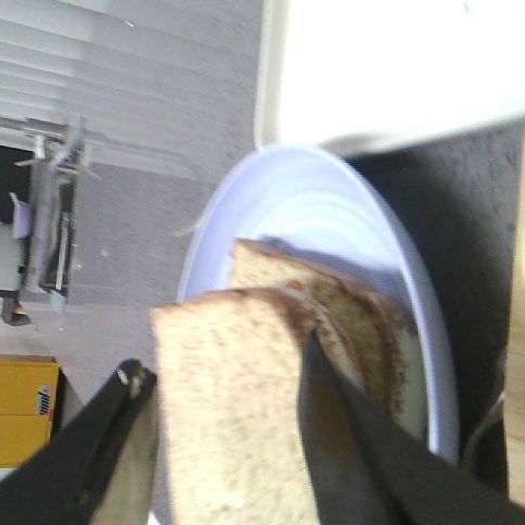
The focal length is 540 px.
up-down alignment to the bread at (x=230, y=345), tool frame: down: 3 cm
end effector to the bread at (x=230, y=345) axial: 7 cm
